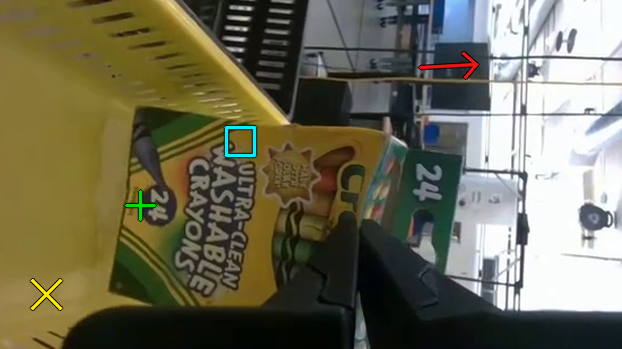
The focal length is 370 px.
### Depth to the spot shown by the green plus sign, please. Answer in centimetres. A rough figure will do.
13cm.

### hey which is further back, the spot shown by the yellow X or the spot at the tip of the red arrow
The spot at the tip of the red arrow.

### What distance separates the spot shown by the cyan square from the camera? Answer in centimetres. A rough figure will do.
13cm.

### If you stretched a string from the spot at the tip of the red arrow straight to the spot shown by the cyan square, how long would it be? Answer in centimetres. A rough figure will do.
291cm.

